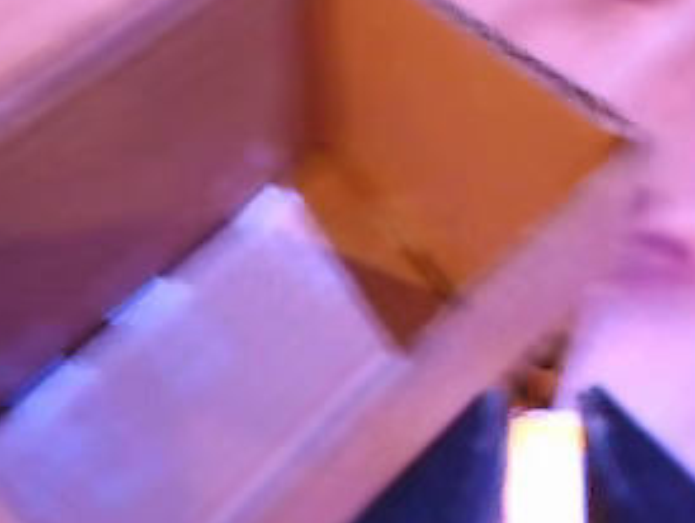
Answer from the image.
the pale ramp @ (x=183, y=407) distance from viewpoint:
0.39 m.
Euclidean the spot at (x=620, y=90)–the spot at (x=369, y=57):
0.17 m.
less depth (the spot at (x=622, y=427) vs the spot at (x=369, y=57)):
The spot at (x=622, y=427).
